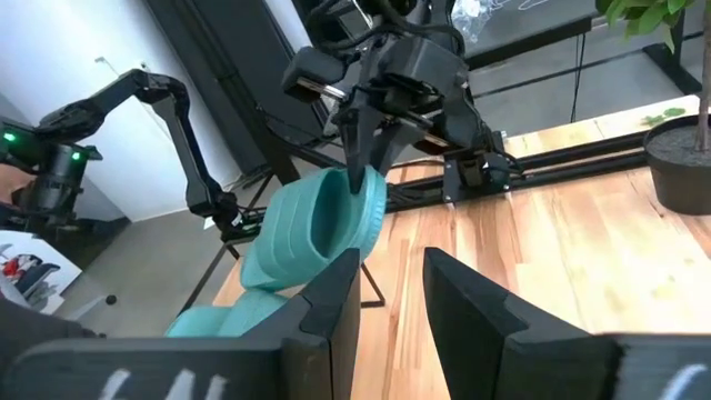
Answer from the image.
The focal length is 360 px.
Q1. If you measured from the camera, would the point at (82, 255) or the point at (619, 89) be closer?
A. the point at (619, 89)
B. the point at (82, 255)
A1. A

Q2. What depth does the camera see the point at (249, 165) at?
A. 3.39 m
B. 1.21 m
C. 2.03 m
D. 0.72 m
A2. A

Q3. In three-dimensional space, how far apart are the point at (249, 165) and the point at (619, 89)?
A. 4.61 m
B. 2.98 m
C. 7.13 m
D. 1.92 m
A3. B

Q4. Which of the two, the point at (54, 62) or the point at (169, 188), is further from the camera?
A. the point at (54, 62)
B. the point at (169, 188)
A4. B

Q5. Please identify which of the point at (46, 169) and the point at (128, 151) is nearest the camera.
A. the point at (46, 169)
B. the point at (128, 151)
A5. A

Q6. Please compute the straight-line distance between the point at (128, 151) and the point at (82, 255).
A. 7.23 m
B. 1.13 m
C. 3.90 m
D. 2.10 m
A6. B

